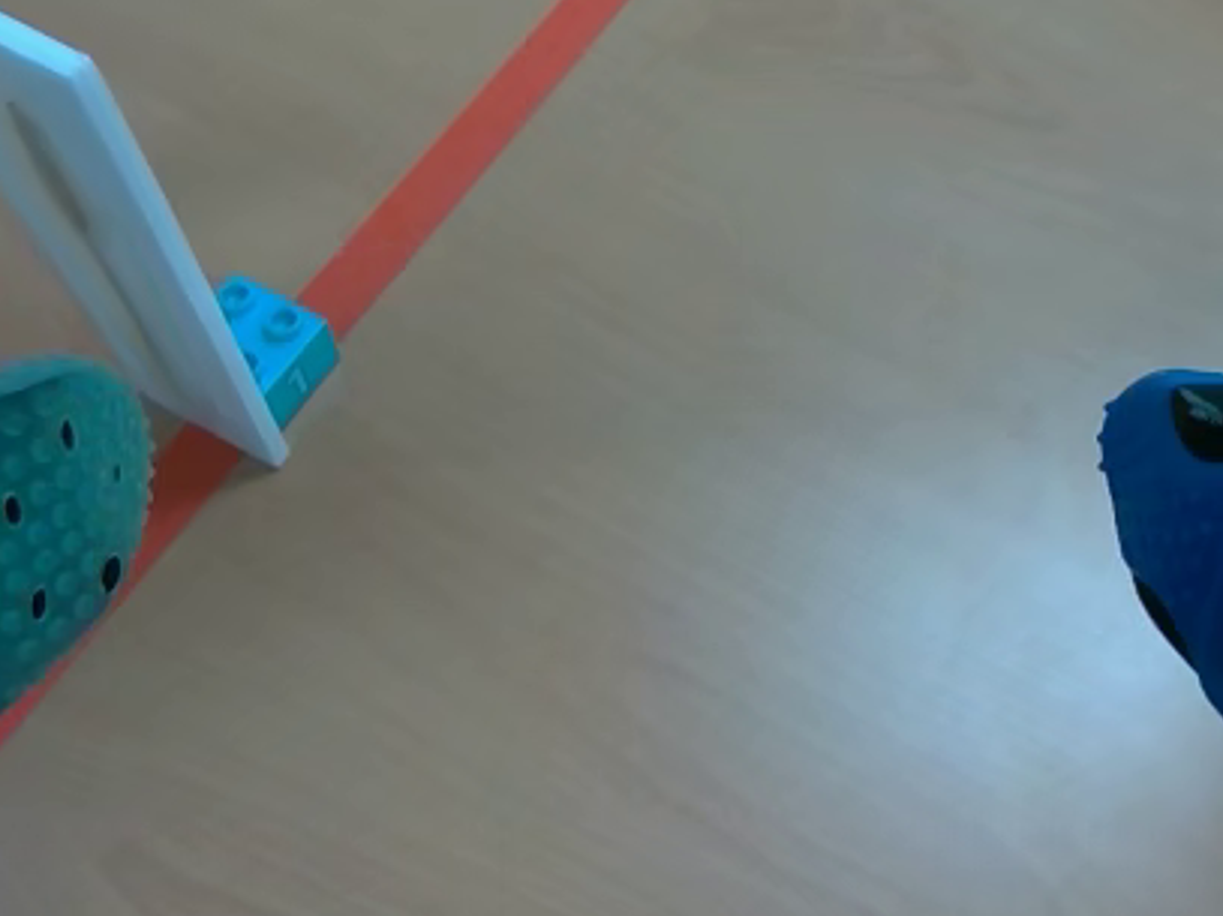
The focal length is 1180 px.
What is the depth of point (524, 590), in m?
0.306
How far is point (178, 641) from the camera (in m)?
0.294
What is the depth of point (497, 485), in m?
0.319
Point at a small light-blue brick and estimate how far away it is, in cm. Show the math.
Position in the image: (286, 343)
Edges: (257, 284), (312, 394)
Span in pixels = √((312 - 257)² + (394 - 284)²) = 123 px
Real span ≈ 3.3 cm
Distance from the camera = focal length · real span / span in pixels = 1180 · 3.3 / 123 = 31.7 cm
